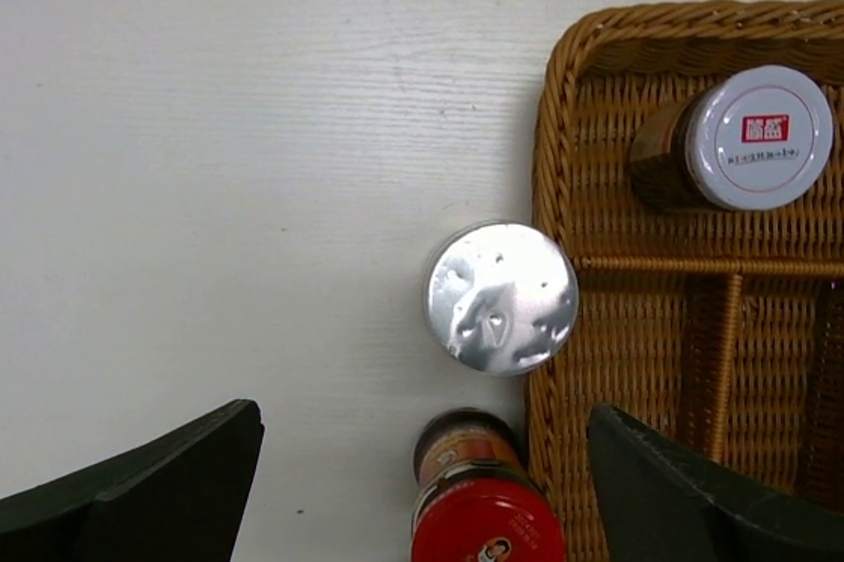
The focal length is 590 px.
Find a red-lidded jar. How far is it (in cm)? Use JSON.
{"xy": [489, 541], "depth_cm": 24.8}
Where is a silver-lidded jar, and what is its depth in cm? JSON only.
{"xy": [499, 284], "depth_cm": 21.6}
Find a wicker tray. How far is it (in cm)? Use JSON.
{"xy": [722, 351], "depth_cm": 31.9}
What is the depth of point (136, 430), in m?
0.371
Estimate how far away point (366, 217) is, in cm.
35.5
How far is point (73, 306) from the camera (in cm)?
35.7
